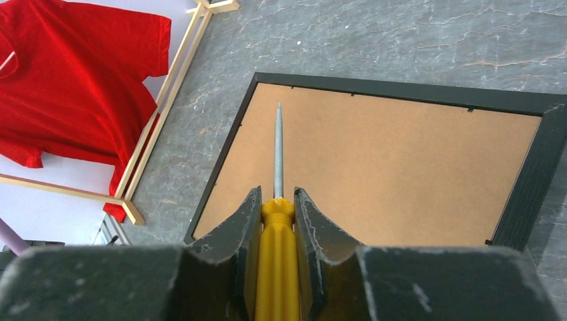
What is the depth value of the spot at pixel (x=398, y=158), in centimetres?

32 cm

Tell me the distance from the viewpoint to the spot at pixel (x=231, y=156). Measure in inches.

20 in

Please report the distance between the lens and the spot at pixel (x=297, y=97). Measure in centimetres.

45 cm

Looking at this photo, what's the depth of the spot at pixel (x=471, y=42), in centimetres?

32 cm

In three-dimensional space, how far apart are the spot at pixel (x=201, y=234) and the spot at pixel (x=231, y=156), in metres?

0.15 m

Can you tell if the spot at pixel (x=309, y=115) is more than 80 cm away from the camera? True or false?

false

